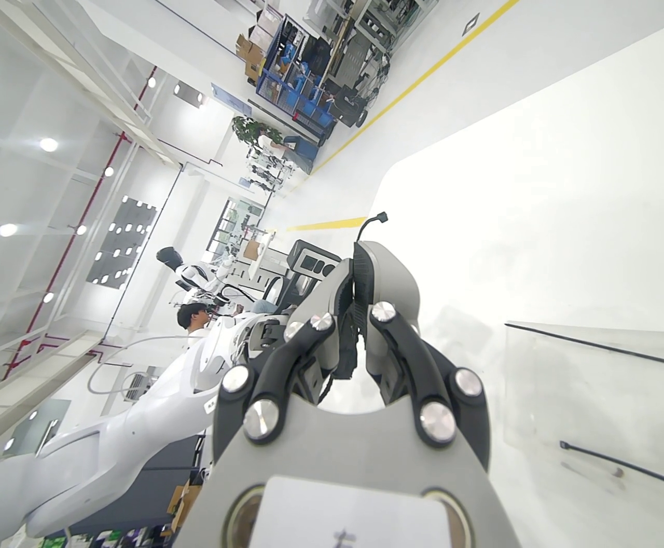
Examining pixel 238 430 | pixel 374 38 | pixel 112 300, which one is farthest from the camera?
pixel 112 300

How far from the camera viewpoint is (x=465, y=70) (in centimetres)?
171.7

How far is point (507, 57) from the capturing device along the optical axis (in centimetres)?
139.6

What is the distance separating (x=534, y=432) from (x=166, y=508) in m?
5.752

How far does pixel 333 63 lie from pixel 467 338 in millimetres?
4318

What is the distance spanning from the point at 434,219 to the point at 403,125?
2235 millimetres

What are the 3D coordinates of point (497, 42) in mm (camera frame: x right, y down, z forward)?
(958, -1407, 1520)

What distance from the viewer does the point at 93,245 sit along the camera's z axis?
4.703m

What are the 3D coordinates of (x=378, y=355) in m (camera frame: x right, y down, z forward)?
(0.010, 0.038, 0.088)

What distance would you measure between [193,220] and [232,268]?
3.473 meters

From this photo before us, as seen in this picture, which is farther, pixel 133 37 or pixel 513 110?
pixel 133 37

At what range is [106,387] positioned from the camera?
185.73 inches

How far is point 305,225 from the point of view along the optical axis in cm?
378.6

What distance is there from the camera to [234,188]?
5.745 metres

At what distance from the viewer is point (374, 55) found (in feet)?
11.481

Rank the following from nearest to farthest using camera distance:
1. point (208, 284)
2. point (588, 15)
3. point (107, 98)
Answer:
1. point (588, 15)
2. point (208, 284)
3. point (107, 98)

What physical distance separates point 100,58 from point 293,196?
3592 mm

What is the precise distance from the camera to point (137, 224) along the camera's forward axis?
5.092m

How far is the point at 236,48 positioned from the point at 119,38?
1.698 metres

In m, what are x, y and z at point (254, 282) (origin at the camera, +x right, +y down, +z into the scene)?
(-1.338, 0.351, 3.164)

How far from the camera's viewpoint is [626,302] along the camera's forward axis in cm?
17.4

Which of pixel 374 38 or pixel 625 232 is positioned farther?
pixel 374 38

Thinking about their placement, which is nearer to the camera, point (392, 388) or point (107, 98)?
point (392, 388)
